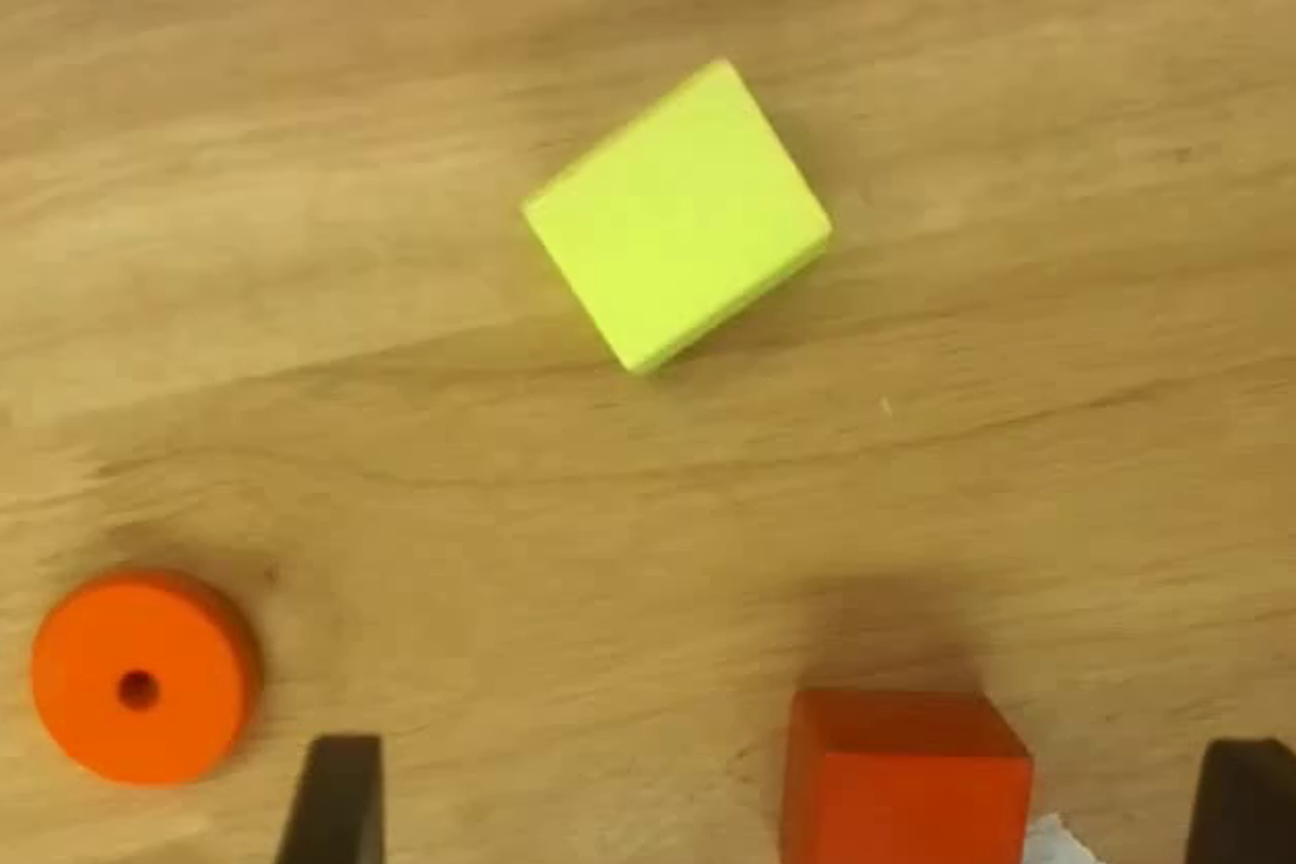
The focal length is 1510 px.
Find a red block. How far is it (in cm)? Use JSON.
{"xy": [913, 776], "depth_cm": 22.4}
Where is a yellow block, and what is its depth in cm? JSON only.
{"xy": [684, 219], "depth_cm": 20.5}
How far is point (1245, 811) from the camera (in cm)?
14.8
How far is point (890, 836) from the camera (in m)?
0.227
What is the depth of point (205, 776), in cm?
26.2
